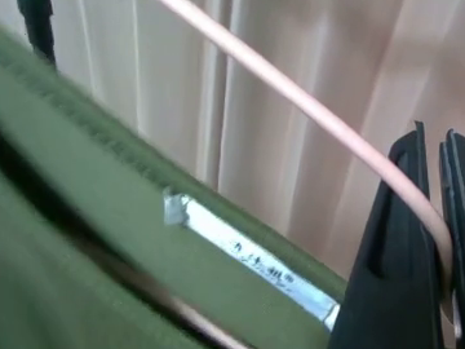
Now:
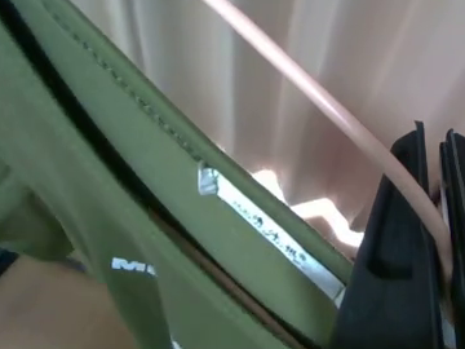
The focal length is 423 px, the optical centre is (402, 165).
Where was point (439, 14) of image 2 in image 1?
out of view
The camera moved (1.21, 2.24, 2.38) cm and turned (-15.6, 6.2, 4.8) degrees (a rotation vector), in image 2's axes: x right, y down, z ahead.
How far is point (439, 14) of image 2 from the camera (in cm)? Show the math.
Match in image 1: out of view, so can't triangulate
Estimated depth ≈ 64.9 cm
